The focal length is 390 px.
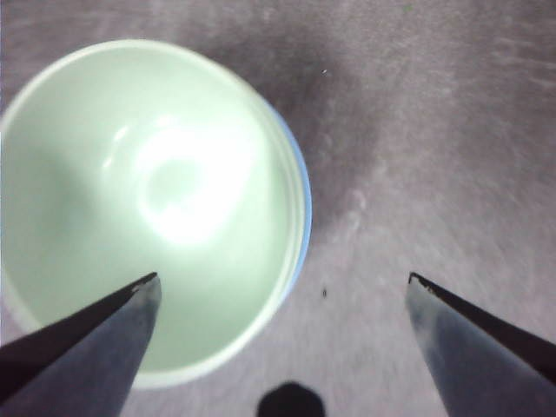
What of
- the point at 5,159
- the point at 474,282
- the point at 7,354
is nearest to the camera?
the point at 7,354

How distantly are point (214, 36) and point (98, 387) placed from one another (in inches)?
8.09

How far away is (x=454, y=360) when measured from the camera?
104 mm

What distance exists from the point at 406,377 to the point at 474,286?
6.2cm

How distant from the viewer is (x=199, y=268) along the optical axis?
21.7 cm

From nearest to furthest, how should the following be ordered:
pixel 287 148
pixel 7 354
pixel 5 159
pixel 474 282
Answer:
pixel 7 354
pixel 287 148
pixel 5 159
pixel 474 282

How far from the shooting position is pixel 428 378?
0.702ft

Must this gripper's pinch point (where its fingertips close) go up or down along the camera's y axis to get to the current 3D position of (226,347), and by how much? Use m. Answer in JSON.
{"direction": "down", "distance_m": 0.031}

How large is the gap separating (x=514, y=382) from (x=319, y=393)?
0.536ft

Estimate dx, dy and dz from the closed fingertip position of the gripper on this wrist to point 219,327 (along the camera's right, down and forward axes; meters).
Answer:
(-0.029, 0.028, 0.042)

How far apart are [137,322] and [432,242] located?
15.8cm

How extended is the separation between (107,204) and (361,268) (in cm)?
14.5

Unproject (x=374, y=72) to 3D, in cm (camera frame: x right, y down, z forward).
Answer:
(5.0, -7.5, 21.7)

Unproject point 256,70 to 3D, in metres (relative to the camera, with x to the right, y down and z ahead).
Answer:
(-0.017, -0.081, 0.232)

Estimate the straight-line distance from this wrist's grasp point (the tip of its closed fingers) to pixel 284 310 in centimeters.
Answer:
10.3

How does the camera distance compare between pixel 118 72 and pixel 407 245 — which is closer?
pixel 118 72

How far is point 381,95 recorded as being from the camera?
0.711 ft

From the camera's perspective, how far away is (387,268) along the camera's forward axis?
0.714ft

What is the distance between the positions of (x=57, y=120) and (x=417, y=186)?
0.183 meters

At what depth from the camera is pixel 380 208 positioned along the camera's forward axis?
0.715 ft

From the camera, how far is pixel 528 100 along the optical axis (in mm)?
201

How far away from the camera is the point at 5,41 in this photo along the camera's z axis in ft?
0.884

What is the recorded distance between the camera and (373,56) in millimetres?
217

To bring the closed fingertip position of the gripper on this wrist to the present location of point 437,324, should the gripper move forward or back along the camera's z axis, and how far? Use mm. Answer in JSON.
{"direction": "back", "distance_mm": 22}

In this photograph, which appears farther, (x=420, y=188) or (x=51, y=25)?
(x=51, y=25)

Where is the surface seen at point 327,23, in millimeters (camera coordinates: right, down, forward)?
(24, -104, 223)

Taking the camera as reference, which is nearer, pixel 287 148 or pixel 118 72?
pixel 287 148
